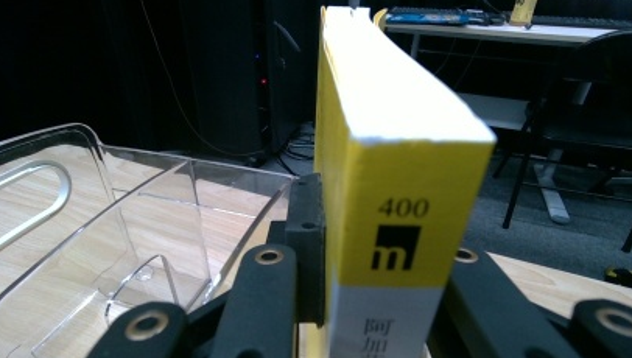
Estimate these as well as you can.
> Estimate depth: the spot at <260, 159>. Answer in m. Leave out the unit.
1.662
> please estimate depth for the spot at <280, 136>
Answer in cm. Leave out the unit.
169.8
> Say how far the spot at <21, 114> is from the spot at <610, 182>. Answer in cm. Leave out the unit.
247.2
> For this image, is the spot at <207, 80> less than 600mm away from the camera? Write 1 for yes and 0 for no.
0
